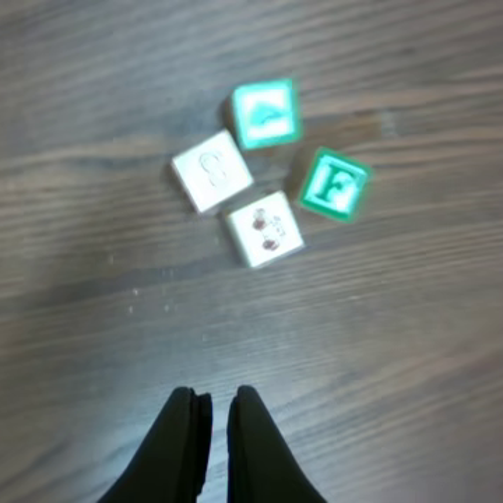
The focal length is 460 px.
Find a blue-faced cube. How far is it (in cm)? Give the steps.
Location: (263, 99)
Endpoints: (234, 119), (299, 108)
Apparent size = √((299 − 234)² + (119 − 108)²) = 66 px
Real size ≈ 3.2 cm
Depth = focal length × real size ÷ apparent size = 460 × 3.2 ÷ 66 = 22.3 cm
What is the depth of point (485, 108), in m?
0.258
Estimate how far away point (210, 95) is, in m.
0.242
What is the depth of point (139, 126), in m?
0.241
